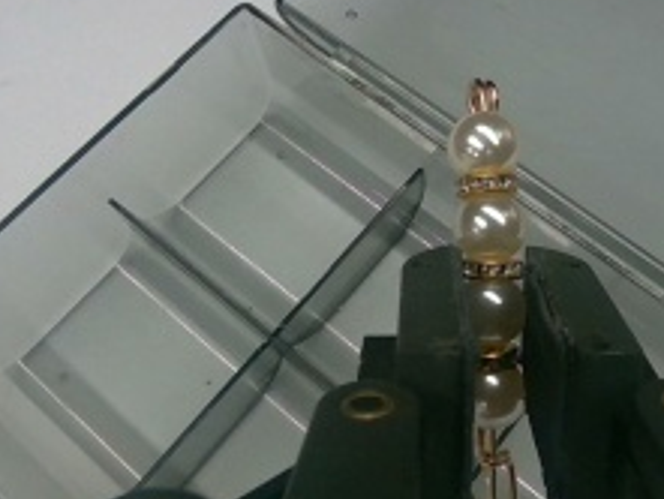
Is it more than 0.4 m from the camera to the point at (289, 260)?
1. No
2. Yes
1.
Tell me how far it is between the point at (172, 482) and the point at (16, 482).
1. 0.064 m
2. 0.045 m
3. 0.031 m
2.
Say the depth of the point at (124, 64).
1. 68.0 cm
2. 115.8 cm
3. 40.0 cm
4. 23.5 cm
4.
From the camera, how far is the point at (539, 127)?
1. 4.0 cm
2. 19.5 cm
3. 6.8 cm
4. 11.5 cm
2.
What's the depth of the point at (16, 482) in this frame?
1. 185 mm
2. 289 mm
1.
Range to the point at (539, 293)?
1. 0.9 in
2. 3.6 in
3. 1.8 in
2.
